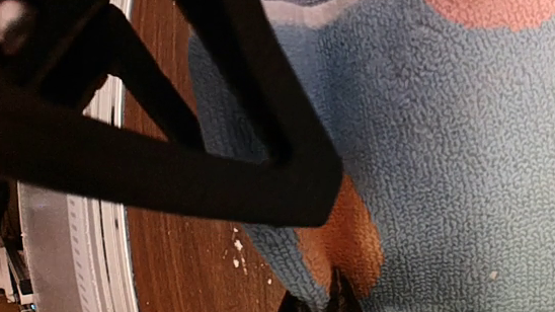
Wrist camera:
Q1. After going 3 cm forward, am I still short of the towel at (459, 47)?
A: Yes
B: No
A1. B

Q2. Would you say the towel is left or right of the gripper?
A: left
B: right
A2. B

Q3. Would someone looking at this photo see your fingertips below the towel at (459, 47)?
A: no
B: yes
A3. B

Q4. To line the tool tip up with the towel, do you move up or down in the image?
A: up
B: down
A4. A

